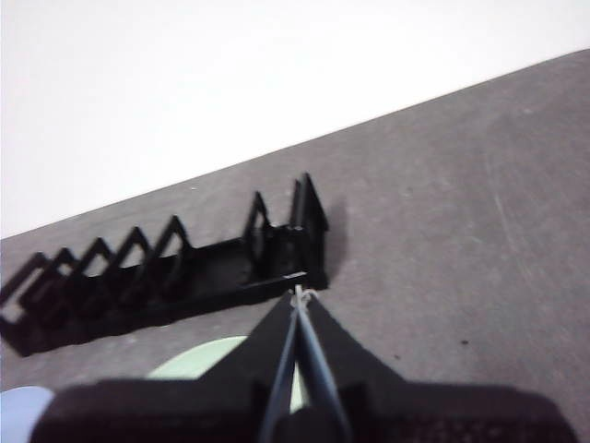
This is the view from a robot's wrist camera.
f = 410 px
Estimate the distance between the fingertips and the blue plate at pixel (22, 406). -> Around 425 millimeters.
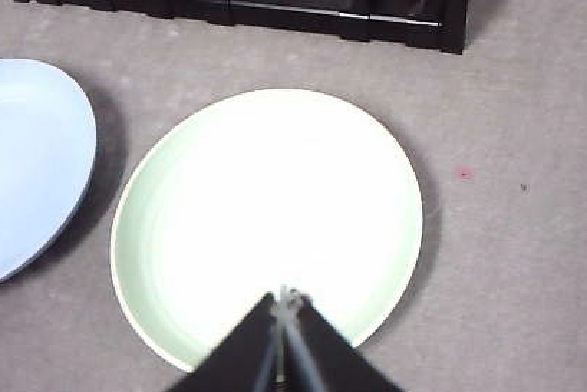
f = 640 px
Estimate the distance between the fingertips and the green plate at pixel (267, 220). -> Around 299 millimeters.
